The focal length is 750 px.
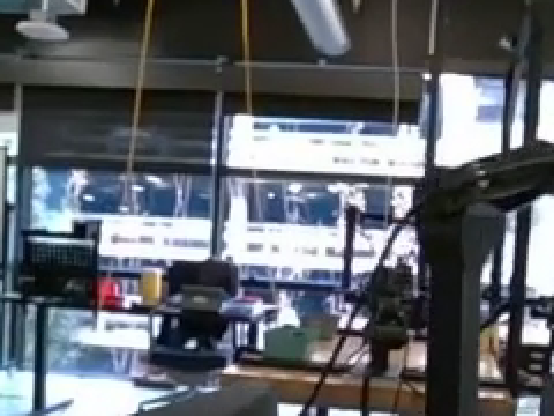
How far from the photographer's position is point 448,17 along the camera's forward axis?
464.6 centimetres

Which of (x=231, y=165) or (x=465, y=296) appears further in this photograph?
(x=231, y=165)

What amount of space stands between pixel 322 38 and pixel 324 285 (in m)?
1.478

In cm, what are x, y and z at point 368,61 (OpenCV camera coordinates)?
(57.7, -90.1, 471.4)

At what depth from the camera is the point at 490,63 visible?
4547mm

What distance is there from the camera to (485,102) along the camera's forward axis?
450.8cm

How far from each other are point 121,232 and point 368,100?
5.714 feet

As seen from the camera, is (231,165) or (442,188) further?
(231,165)

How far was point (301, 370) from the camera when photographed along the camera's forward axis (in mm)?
2136

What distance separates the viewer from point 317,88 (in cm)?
473.6

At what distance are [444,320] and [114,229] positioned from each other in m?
4.309

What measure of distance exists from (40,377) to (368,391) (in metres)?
3.010

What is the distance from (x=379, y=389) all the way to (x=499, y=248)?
135.8 centimetres

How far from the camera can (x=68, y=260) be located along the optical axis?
437.9 centimetres

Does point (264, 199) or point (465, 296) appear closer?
point (465, 296)

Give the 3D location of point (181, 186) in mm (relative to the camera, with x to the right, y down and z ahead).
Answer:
(-584, -127, 4772)

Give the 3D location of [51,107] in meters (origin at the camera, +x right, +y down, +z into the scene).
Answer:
(-1.436, -0.634, 5.038)

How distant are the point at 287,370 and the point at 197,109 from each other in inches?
117.02

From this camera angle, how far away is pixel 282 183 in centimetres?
464.7

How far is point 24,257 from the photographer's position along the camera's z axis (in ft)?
14.579

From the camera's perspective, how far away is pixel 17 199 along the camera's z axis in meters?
4.961
